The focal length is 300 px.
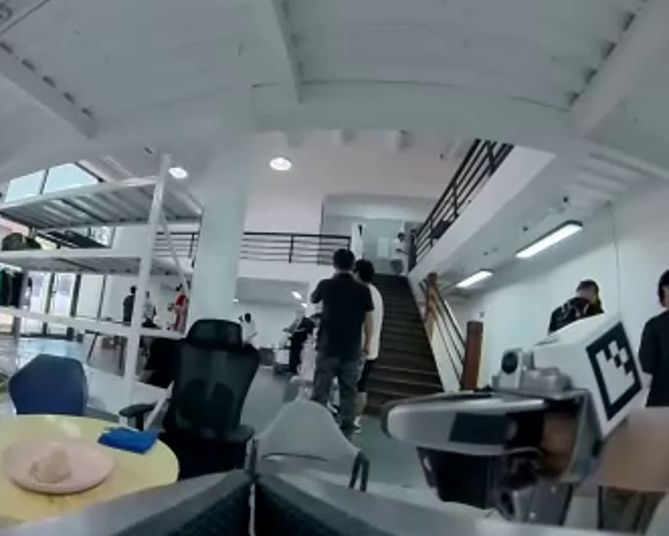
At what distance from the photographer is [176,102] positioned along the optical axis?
2244 mm

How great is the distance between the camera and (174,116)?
7.212 ft

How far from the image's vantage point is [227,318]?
1847mm

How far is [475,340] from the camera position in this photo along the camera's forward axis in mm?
3628

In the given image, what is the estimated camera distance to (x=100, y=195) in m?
1.636

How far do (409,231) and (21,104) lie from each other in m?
7.855

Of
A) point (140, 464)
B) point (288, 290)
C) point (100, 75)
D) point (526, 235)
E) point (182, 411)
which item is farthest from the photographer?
point (288, 290)

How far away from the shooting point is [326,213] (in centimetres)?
833.0

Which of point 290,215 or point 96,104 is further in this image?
point 290,215

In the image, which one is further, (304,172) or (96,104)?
(304,172)

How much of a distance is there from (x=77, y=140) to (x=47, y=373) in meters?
2.472

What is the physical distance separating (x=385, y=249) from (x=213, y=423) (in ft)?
23.151

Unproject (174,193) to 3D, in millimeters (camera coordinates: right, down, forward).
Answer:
(-931, -485, 1680)

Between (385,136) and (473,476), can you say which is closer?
(473,476)

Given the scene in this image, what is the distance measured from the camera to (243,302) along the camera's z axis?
24.959 ft

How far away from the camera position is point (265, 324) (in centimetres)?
744.5

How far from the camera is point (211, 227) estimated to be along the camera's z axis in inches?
75.85

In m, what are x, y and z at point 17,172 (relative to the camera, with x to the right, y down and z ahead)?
(-3.680, -1.394, 2.446)

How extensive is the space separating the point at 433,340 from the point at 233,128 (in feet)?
15.343

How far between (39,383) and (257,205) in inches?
295.20

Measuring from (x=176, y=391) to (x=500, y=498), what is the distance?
1730 millimetres

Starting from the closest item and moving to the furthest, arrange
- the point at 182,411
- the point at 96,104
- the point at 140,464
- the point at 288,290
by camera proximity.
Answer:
the point at 140,464 < the point at 182,411 < the point at 96,104 < the point at 288,290

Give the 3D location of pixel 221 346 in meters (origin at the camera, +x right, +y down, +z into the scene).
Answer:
(-0.623, 0.438, 1.586)
